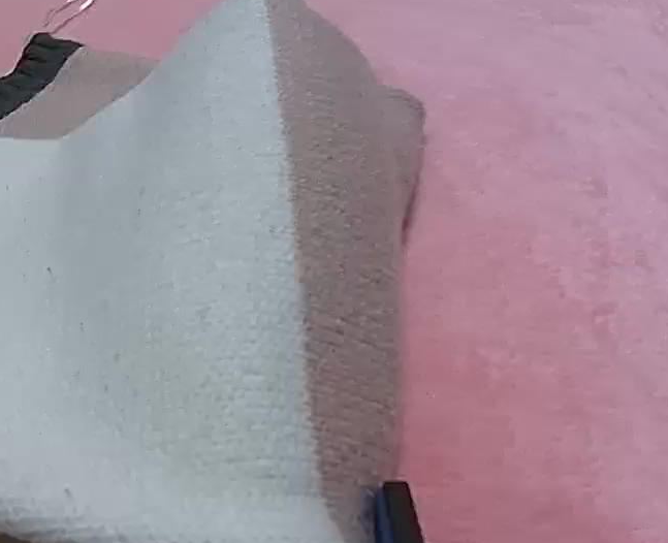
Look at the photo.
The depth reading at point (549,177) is 21.7 centimetres.
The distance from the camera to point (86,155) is 17.9 centimetres.
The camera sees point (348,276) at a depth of 13.1 centimetres.
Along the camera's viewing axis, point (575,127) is 24.3 centimetres out.
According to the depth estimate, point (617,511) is 13.2 centimetres from the camera.
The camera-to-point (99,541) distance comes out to 9.4 centimetres.
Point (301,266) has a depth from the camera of 12.1 centimetres.
